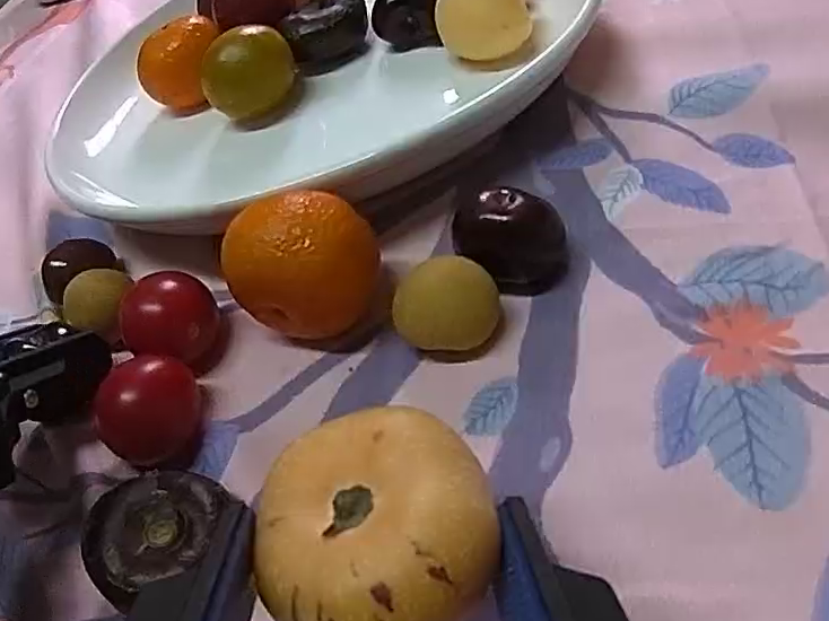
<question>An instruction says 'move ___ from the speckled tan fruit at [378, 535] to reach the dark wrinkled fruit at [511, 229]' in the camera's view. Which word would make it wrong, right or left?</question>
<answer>Left</answer>
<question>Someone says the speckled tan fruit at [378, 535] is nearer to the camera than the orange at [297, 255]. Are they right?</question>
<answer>Yes</answer>
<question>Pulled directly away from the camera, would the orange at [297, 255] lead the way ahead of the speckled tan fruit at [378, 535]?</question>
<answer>Yes</answer>
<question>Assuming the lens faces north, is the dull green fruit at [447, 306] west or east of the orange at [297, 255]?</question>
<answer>East</answer>
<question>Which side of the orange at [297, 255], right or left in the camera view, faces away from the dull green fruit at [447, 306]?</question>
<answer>Left</answer>
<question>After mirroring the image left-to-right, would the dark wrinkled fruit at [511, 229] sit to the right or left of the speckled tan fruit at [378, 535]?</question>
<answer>Left</answer>
